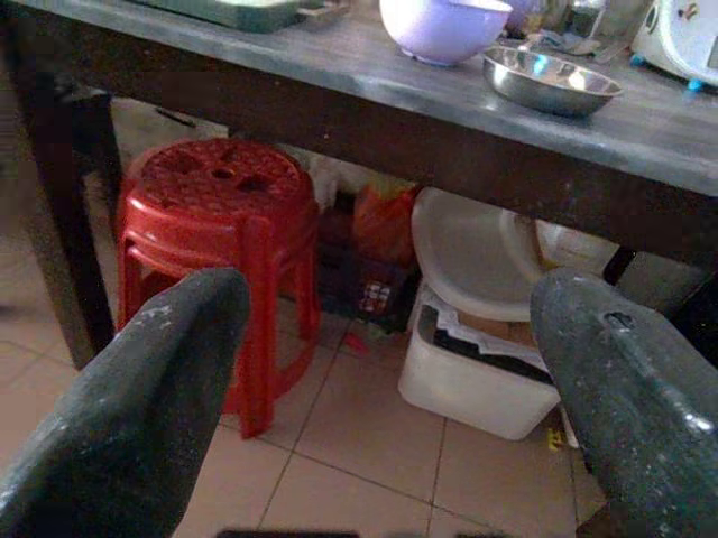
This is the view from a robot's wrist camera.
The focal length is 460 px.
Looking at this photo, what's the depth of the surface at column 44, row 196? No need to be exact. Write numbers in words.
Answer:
sixty-one centimetres
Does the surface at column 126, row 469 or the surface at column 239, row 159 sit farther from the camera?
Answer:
the surface at column 239, row 159
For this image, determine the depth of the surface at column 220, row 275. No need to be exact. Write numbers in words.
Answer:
nine centimetres
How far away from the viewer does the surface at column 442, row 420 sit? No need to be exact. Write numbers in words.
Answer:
ninety-eight centimetres
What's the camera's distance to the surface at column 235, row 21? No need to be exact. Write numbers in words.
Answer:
forty-three centimetres
